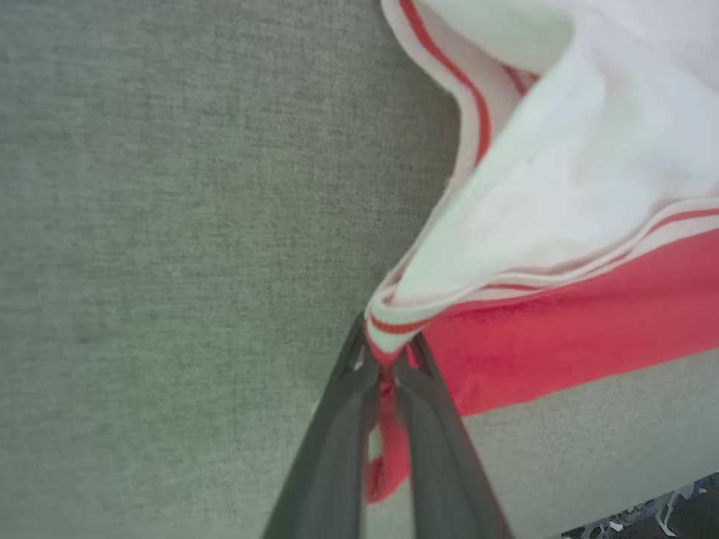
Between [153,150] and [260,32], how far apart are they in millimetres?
44

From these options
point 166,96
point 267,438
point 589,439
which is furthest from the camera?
point 589,439

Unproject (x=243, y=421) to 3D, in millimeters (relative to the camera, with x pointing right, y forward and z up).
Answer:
(-40, 132, -52)

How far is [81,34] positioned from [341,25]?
0.222ft

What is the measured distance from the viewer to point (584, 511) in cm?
22.3

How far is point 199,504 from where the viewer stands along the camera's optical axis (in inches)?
5.46

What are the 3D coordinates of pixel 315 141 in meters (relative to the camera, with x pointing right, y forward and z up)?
(-0.013, 0.111, 0.039)

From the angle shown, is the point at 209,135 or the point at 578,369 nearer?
the point at 209,135

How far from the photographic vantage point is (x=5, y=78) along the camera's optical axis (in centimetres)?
9.4

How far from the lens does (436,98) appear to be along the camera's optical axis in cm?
11.5

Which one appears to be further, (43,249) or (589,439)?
(589,439)

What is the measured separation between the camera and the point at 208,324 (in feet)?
0.39

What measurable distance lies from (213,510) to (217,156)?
0.416 ft

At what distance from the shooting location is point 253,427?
0.437 ft

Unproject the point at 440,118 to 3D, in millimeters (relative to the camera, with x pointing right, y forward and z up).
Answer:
(26, 117, 49)

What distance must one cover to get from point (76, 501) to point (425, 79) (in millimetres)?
181

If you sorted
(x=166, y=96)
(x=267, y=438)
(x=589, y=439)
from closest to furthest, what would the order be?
(x=166, y=96) < (x=267, y=438) < (x=589, y=439)

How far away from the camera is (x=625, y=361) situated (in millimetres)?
171

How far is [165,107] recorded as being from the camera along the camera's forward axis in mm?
102

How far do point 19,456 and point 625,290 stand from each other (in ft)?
0.75

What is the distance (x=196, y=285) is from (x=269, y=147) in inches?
1.84

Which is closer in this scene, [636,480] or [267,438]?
[267,438]

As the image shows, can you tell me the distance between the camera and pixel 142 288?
11.2cm
